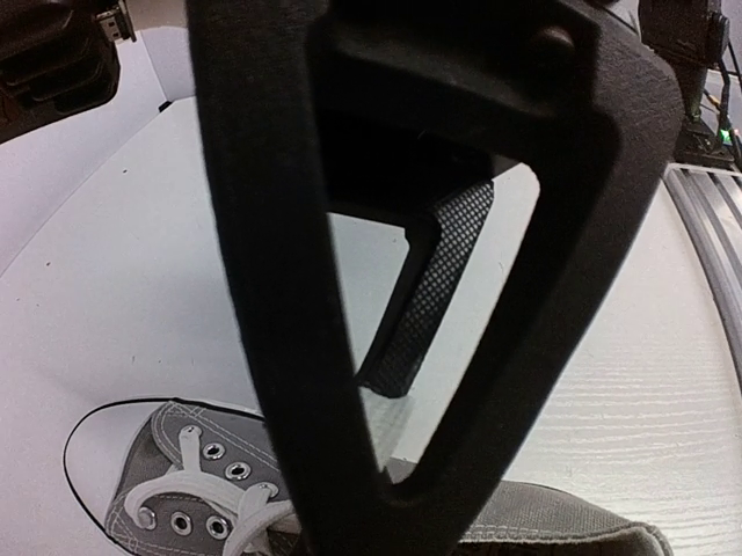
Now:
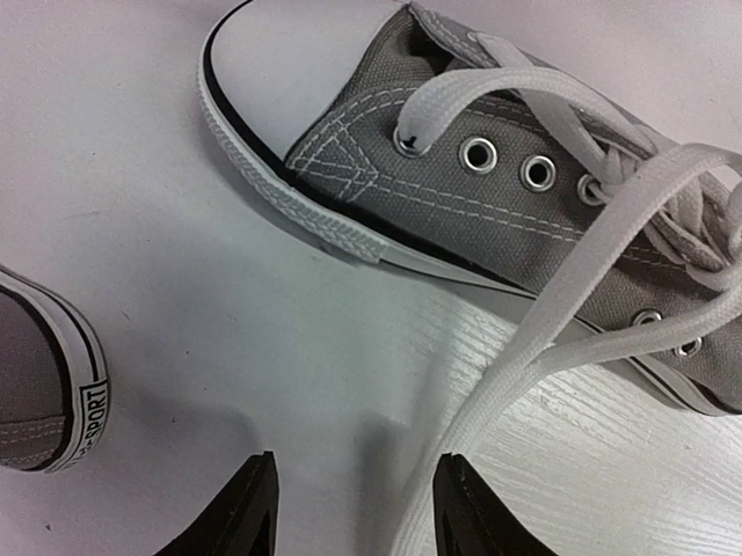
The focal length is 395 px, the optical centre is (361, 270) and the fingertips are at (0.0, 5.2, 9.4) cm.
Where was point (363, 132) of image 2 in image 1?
[125, 517]
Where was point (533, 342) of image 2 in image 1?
out of view
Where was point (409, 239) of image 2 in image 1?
out of view
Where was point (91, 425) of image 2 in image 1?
out of view
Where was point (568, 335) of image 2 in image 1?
out of view
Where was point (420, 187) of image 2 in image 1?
[157, 546]
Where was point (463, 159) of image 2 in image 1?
[174, 527]
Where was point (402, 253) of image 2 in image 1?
out of view
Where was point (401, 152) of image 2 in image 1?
[142, 528]
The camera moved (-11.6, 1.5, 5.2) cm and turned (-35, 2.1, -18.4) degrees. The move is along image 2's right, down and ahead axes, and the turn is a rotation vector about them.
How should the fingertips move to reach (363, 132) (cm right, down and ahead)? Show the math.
In image 1: (125, 517)
Lens distortion: too large to triangulate
Estimated depth ≈ 9.0 cm
Right of the camera ≈ 0.1 cm
Down from the camera ≈ -3.3 cm
From the fingertips = (right, down, depth) - fingertips = (0.1, -3.3, 9.0) - (0.0, 5.2, 9.4) = (0.1, -8.5, -0.4) cm
Would closing now pinch that exact spot? no
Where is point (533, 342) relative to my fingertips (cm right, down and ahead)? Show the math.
In image 1: out of view, so can't triangulate
Estimated depth ≈ 8.8 cm
Right of the camera ≈ 4.2 cm
Down from the camera ≈ 1.7 cm
From the fingertips = (right, down, depth) - fingertips = (4.2, 1.7, 8.8) - (0.0, 5.2, 9.4) = (4.2, -3.5, -0.6) cm
Would closing now pinch that exact spot? no
